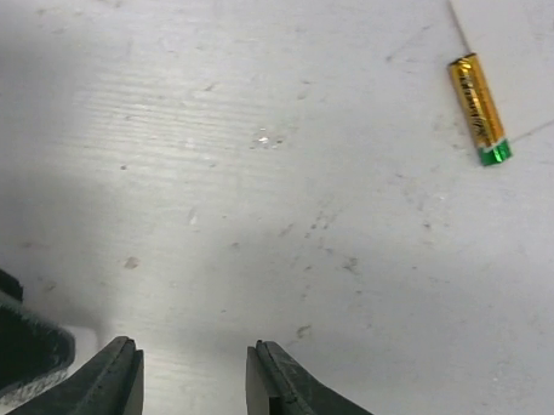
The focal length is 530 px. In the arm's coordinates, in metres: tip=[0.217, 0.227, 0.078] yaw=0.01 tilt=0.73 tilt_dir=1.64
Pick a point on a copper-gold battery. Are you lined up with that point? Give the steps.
Copper-gold battery: at (466, 68)
Where the gripper would land, going straight down: (204, 301)
Gap right in the image ≈ 0.100 m
Gap up in the image ≈ 0.092 m
Image right, in the arm's axes = (cos(yaw), sin(yaw)) = (cos(0.01), sin(0.01)) = (1.000, 0.010)
Image up, in the arm's axes = (-sin(yaw), cos(yaw)) = (-0.010, 1.000)
Move = gap right * image right + gap up * image up = 0.100 * (1.000, 0.010) + 0.092 * (-0.010, 1.000) = (0.099, 0.093) m
Goal = tip + move = (0.217, 0.227) + (0.099, 0.093) = (0.316, 0.320) m
Distance to move = sqrt(0.099^2 + 0.093^2) = 0.136 m
Lined up (within 0.02 m)? 0.136 >= 0.02, so no
